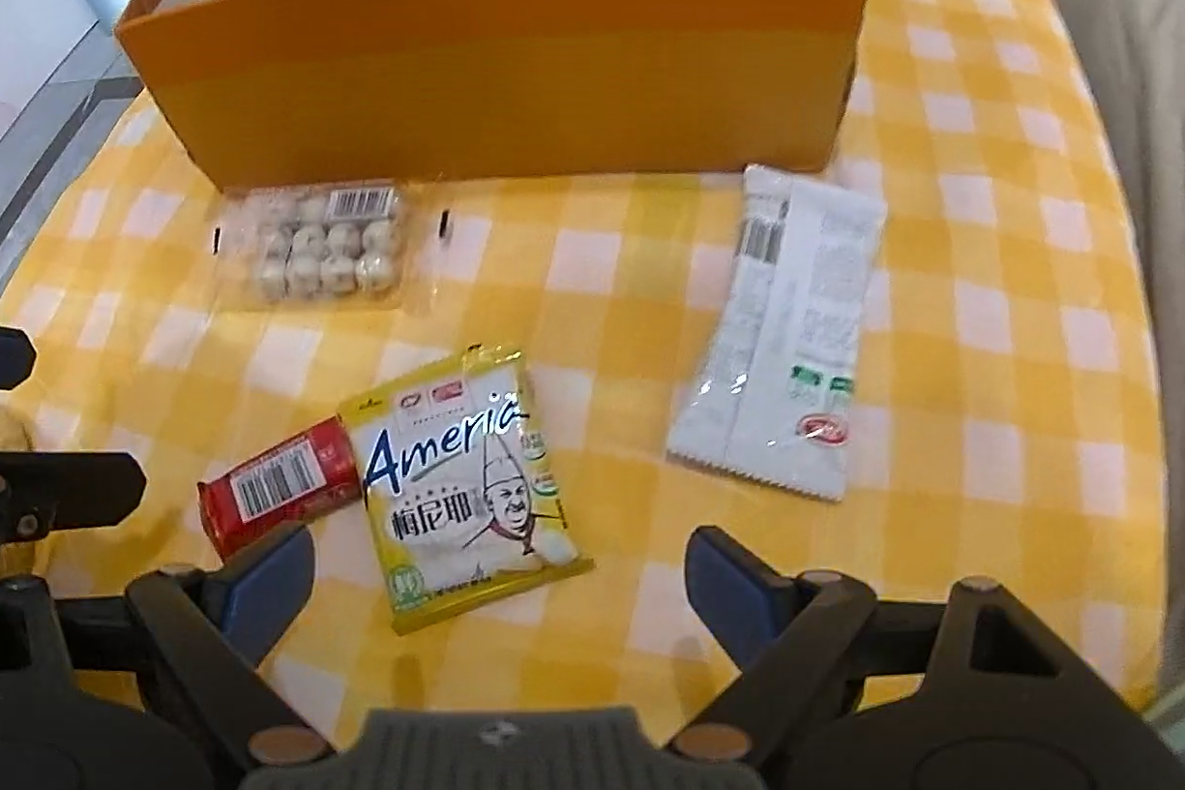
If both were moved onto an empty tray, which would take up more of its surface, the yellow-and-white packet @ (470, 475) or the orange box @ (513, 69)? the orange box
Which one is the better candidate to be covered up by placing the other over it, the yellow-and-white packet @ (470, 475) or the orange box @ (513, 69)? the yellow-and-white packet
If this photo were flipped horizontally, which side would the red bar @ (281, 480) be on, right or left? right
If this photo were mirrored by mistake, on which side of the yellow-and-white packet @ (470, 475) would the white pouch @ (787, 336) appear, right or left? left
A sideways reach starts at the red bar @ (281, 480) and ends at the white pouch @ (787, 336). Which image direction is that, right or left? right
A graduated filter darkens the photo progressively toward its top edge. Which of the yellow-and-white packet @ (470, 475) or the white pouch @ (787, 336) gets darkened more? the white pouch
